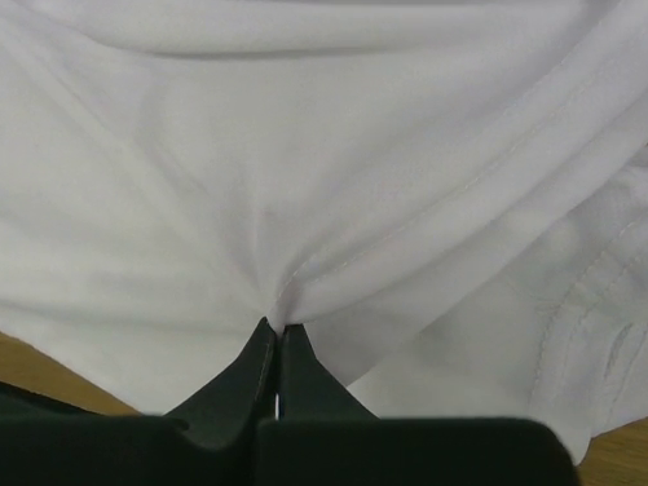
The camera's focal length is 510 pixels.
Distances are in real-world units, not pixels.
<question>Judging from the image, how far is the spot at (582, 472) from the spot at (226, 216)?</question>
<answer>0.150 m</answer>
<question>How long would a straight line from the spot at (540, 164) to the spot at (345, 331) be?</question>
<answer>0.078 m</answer>
<question>Distance between the spot at (635, 350) and the spot at (324, 67) please</question>
<answer>0.123 m</answer>
<question>which is deeper the spot at (226, 216) or the spot at (30, 347)</question>
<answer>the spot at (30, 347)</answer>
